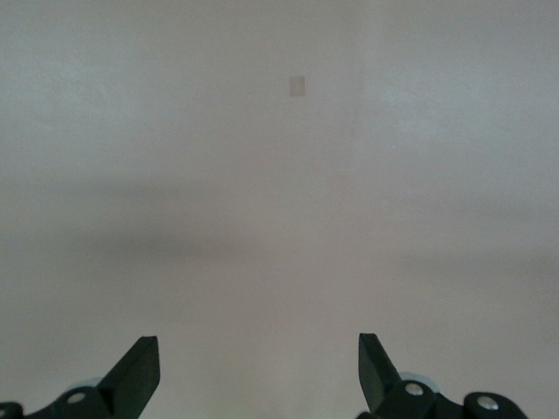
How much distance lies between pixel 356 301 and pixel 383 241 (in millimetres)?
116

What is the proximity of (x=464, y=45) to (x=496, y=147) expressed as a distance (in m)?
0.16

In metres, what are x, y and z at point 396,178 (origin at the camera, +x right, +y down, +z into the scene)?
(0.183, -0.056, 0.540)

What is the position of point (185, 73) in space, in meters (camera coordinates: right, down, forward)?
(-0.144, -0.209, 0.503)

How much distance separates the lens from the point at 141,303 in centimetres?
58.6

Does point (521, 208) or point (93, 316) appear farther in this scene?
point (93, 316)

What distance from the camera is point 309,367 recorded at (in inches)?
24.24

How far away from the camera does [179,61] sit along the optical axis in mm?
499

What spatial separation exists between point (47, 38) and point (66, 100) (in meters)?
0.09

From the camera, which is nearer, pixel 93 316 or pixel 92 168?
pixel 92 168

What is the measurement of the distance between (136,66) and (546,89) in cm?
61.9

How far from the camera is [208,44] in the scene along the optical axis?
49.4 cm

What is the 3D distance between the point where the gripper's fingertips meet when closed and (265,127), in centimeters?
40.7

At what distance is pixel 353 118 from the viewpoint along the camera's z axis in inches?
20.44

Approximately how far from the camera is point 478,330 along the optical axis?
600mm

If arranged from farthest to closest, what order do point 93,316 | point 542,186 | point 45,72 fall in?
point 93,316 → point 542,186 → point 45,72

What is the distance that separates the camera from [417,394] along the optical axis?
0.10 metres

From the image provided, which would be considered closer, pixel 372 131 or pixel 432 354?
pixel 372 131

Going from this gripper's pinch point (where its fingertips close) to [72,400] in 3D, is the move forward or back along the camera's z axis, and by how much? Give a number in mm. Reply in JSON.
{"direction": "back", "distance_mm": 62}

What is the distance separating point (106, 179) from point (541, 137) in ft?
2.27

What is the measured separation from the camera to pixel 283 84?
508mm

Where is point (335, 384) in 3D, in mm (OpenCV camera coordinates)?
(99, 318, 624)

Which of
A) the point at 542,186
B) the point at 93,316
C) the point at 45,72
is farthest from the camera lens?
the point at 93,316

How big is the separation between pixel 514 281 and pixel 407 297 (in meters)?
0.18

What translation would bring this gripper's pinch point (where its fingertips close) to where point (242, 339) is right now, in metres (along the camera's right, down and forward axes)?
(-0.061, 0.162, 0.438)

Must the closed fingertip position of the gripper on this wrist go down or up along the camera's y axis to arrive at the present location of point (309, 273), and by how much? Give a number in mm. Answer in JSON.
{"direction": "down", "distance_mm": 40}

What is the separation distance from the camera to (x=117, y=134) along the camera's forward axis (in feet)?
1.71
